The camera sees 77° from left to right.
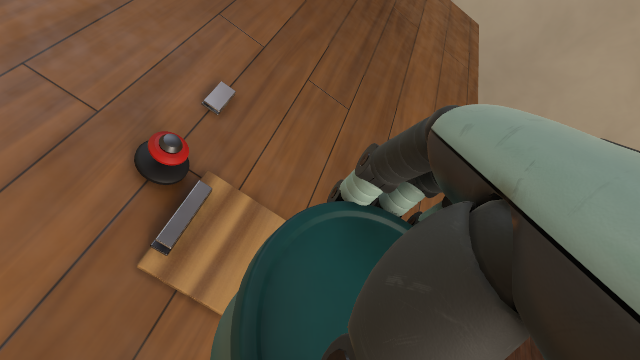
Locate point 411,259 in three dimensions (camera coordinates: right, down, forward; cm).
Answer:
(1.8, 1.5, 7.8)

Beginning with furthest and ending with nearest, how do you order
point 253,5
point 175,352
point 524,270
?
point 253,5
point 175,352
point 524,270

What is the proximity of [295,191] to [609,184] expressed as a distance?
0.56 m

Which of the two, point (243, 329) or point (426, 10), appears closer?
point (243, 329)

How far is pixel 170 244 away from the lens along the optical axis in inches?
17.72

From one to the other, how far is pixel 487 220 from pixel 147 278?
432 millimetres

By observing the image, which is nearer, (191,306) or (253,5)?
(191,306)

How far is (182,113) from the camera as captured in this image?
57.8 cm

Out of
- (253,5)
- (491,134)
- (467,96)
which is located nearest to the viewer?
(491,134)

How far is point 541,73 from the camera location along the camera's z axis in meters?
2.82

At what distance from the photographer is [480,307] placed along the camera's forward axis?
7.0cm

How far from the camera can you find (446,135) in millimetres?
104

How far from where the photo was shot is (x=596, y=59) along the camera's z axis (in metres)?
2.66

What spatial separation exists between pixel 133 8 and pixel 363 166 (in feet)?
2.04

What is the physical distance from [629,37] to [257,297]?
10.563 ft

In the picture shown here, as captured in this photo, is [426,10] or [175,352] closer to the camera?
[175,352]

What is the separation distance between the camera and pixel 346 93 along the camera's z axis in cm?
82.7

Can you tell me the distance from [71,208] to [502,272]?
1.536 ft

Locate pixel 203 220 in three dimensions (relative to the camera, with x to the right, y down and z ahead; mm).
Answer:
(-143, 50, 500)

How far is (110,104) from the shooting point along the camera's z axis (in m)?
0.52

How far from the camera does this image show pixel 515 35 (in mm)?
2702

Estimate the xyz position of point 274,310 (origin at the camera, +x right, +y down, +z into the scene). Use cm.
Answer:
(-1.5, 4.2, 13.2)

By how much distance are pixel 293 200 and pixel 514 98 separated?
9.425 ft
